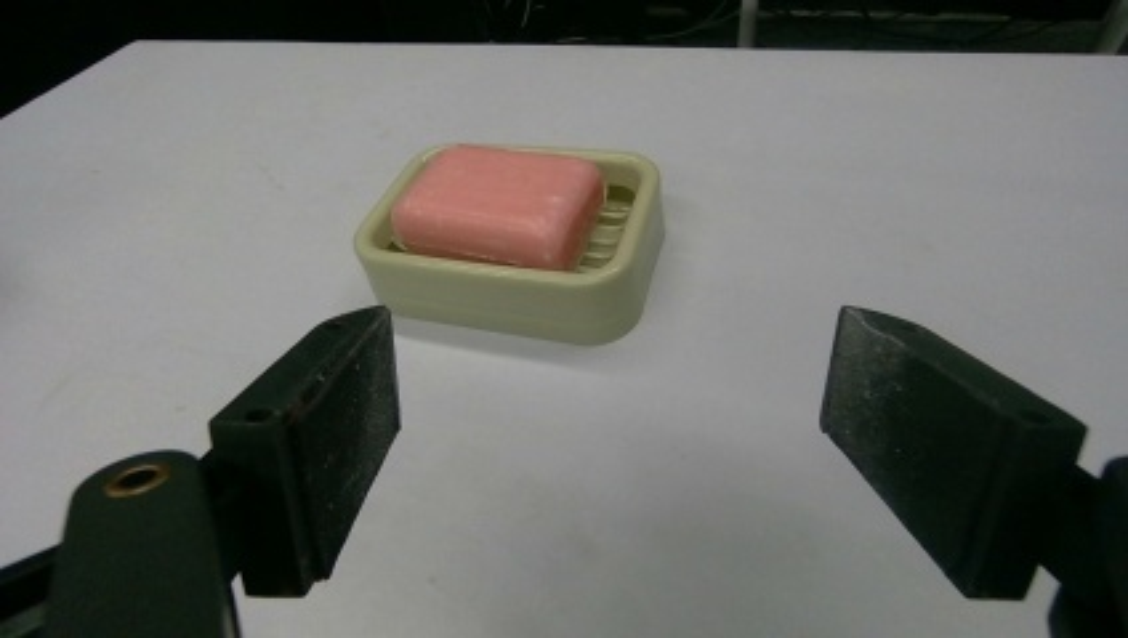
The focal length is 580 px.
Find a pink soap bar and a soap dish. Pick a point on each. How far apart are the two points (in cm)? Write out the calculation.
Pink soap bar: at (498, 206), depth ≈ 22.4 cm
Soap dish: at (578, 307), depth ≈ 21.5 cm
Gap across the image ≈ 5.0 cm
Depth gap = 22.4 - 21.5 = 0.9 cm
Total distance = sqrt(gap across the image^2 + depth gap^2) = sqrt(5.0^2 + 0.9^2) = 5.1 cm
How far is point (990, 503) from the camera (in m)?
0.067
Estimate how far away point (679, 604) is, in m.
0.165
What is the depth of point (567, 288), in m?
0.210
